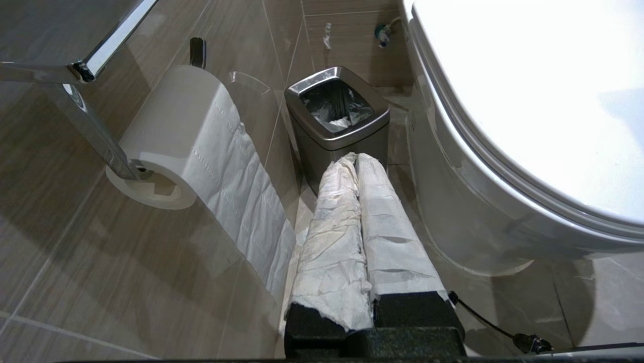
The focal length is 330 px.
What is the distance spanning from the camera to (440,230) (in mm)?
750

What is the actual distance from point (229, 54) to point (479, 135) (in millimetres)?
359

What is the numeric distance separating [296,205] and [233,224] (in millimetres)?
593

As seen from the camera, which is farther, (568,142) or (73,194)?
(568,142)

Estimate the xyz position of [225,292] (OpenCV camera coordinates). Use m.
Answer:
(-0.143, 0.150, 0.471)

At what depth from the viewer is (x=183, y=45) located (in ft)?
1.17

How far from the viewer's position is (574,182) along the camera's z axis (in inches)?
13.98

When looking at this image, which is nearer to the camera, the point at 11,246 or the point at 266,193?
the point at 11,246

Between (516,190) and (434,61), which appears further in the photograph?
(434,61)

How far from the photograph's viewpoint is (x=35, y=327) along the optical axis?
0.21 meters

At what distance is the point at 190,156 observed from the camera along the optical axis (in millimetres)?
224

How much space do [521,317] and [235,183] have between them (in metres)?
0.69

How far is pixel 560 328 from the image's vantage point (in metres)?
0.66

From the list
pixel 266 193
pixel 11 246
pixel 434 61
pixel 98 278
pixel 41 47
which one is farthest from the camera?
pixel 434 61

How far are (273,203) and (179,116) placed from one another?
18.0 centimetres

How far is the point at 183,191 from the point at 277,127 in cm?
49.1

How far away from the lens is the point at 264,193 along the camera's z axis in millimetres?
364

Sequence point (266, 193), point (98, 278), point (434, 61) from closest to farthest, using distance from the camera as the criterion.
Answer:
point (98, 278), point (266, 193), point (434, 61)

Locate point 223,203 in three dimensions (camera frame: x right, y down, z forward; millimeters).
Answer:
(-84, 13, 269)

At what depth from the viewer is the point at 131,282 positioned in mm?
286

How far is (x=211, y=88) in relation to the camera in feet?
0.84

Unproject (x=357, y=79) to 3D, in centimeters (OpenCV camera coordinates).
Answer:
(7.5, -24.6, 73.7)

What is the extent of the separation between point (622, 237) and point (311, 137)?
50.9 cm
